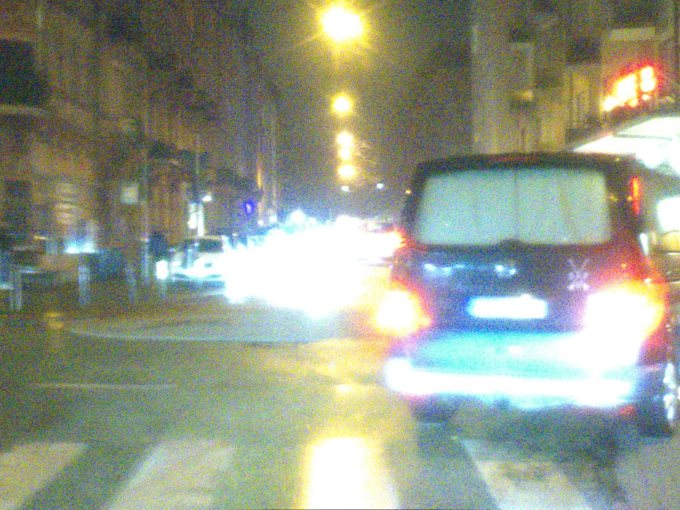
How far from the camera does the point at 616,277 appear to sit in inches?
358

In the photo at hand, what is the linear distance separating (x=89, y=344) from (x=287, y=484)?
33.2 ft

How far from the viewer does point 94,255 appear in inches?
1757

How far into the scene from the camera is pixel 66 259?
3961cm

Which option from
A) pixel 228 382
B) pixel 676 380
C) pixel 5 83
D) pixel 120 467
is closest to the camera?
pixel 120 467

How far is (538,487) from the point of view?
27.7ft

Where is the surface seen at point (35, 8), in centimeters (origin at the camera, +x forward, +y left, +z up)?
(3631, 757, 609)

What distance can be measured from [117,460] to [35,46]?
27.9 m

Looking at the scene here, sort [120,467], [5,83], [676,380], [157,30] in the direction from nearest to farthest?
[120,467]
[676,380]
[5,83]
[157,30]

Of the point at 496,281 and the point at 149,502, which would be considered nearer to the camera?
the point at 149,502

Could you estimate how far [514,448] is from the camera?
31.3ft

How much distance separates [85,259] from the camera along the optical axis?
42.7 m

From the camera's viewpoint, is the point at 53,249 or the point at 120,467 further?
the point at 53,249

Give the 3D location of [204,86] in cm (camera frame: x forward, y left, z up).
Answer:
(6675, 620, 764)

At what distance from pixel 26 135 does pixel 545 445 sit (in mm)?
29009

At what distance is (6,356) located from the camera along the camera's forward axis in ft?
56.2

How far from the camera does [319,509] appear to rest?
25.3ft

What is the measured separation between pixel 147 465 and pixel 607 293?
309 centimetres

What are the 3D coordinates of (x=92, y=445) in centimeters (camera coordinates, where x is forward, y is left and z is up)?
(982, 167, -127)

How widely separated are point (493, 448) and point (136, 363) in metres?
6.55

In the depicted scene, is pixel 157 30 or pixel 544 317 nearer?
pixel 544 317

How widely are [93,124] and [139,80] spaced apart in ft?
32.2

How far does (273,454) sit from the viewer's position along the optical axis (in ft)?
30.9
